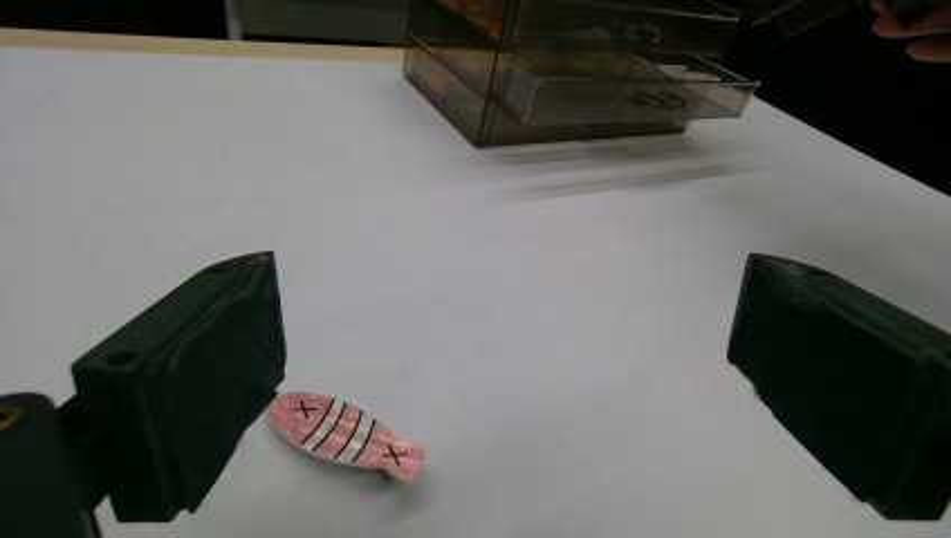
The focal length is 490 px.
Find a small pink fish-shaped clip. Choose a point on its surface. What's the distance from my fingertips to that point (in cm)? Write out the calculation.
Where the fingertips would meet: pixel (519, 296), depth: about 11.2 cm
Small pink fish-shaped clip: pixel (348, 433), depth: about 15.5 cm
Forward = object depth - fingertip depth = 15.5 - 11.2 = 4.3 cm
Right of the fingertips: about -5.0 cm
Down from the fingertips: about 4.6 cm
Straight-line distance = sqrt(forward^2 + right^2 + down^2) = sqrt(4.3^2 + (-5.0)^2 + 4.6^2) = 8.0 cm
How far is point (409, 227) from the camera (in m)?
0.256
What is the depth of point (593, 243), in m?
0.284
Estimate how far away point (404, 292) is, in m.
0.218
